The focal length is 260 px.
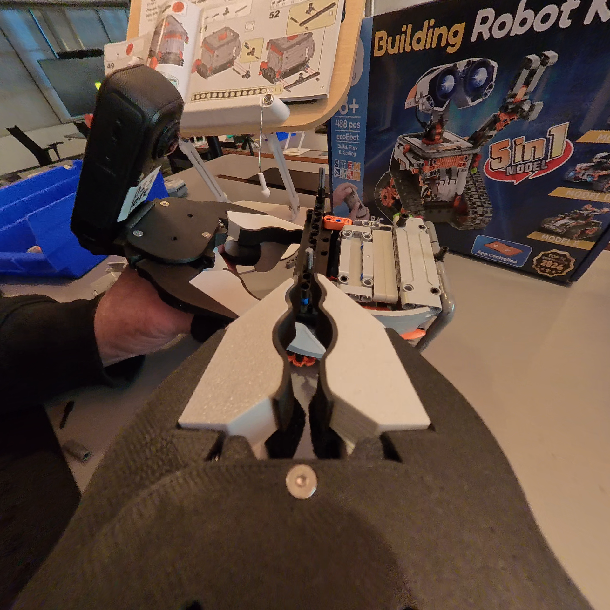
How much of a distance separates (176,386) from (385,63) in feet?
1.19

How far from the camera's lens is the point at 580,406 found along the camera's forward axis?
18.4cm

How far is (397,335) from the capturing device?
0.301 ft

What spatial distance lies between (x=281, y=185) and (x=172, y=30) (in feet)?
1.02

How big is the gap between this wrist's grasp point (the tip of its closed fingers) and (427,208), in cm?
25.1

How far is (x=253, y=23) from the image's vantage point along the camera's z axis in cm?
29.0

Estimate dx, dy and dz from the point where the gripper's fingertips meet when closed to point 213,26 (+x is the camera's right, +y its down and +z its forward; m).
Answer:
(-0.110, -0.319, 0.155)

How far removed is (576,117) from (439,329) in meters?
0.21

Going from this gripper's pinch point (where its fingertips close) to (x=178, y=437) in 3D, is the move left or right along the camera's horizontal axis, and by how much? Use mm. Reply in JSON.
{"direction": "left", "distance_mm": 30}

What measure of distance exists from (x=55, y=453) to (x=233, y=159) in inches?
32.94

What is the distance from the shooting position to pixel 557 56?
0.19 meters

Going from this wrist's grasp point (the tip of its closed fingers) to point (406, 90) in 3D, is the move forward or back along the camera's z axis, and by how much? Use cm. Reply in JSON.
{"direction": "forward", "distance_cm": 11.9}

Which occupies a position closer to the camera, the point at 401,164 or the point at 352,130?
the point at 401,164

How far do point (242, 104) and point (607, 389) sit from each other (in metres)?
0.41

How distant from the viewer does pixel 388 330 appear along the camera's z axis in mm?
94

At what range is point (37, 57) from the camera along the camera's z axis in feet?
14.37

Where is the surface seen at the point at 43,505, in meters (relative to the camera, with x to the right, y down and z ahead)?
(-0.171, 0.131, 0.167)

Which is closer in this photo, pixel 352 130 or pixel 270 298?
pixel 270 298

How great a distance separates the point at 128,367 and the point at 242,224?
180 millimetres

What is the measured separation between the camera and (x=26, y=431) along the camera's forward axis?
20.9 cm

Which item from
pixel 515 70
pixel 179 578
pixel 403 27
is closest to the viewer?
pixel 179 578

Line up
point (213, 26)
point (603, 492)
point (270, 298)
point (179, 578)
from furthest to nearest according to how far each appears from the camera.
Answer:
point (213, 26), point (603, 492), point (270, 298), point (179, 578)

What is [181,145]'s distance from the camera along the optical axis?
368mm

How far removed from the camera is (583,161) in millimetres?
212

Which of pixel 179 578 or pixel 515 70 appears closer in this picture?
pixel 179 578

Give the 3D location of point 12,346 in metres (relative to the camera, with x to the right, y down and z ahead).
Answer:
(-0.221, 0.031, 0.193)

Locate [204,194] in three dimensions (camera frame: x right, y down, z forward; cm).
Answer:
(-24.0, -26.3, 61.0)
